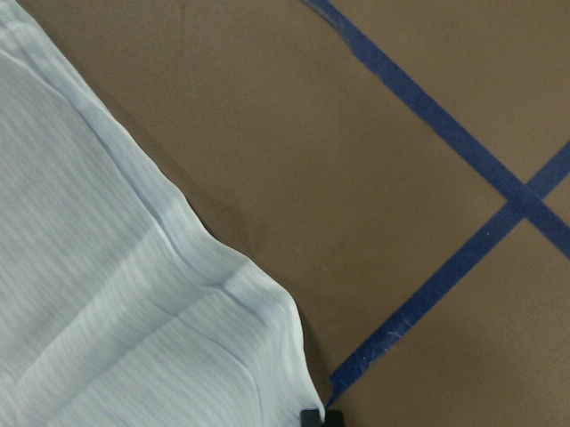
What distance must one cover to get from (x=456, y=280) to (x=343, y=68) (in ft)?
0.36

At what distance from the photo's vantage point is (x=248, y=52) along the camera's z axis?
0.20 m

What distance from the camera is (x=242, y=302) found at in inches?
7.44

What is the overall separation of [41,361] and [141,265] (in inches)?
2.77

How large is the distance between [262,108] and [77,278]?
122 mm

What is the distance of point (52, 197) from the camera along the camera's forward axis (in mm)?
202

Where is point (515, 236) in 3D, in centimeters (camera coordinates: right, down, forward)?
(10.1, 1.1, 18.2)

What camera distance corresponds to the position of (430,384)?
0.606 ft

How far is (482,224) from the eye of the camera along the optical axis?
0.602 feet

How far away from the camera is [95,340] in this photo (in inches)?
7.82

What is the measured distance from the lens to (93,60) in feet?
0.66

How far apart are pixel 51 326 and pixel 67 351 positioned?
15 mm

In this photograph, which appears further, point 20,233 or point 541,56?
point 20,233

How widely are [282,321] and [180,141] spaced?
0.318ft

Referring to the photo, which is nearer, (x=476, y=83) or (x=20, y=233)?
(x=476, y=83)

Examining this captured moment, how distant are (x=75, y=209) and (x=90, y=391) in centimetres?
8.9

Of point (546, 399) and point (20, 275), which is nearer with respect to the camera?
point (546, 399)

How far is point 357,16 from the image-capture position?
190 millimetres

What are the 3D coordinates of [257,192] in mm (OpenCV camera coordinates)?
(-13, -9, 194)

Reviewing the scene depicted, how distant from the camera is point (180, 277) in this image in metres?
0.19

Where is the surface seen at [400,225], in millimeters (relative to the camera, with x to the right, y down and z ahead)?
(52, 6, 187)
